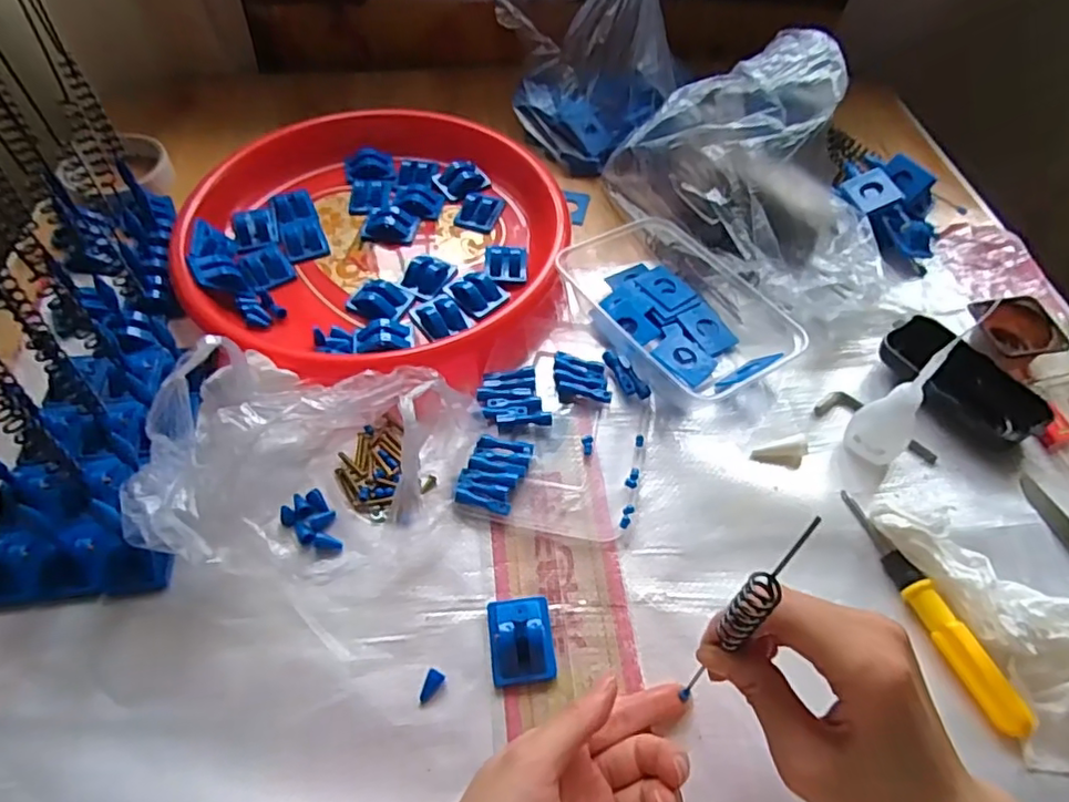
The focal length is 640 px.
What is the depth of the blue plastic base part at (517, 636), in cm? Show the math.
Edges: (513, 598), (526, 685)
True size parallel to the image plane ≈ 4.7 cm
Size in pixels = √((526 − 513)² + (685 − 598)²) = 88 px
Depth = focal length × true size / size in pixels = 640 × 4.7 / 88 = 34.2 cm
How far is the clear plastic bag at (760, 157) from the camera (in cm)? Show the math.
Edges: (805, 29), (805, 323)
True size parallel to the image plane ≈ 22.8 cm
Size in pixels = 323 − 29 = 294 px
Depth = focal length × true size / size in pixels = 640 × 22.8 / 294 = 49.6 cm
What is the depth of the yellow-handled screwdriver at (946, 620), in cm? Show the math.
Edges: (841, 491), (1026, 738)
True size parallel to the image plane ≈ 17.3 cm
Size in pixels = √((1026 − 841)² + (738 − 491)²) = 309 px
Depth = focal length × true size / size in pixels = 640 × 17.3 / 309 = 35.8 cm
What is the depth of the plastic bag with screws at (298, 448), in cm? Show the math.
Edges: (147, 414), (464, 462)
True size parallel to the image plane ≈ 18.9 cm
Size in pixels = √((464 − 147)² + (462 − 414)²) = 321 px
Depth = focal length × true size / size in pixels = 640 × 18.9 / 321 = 37.7 cm
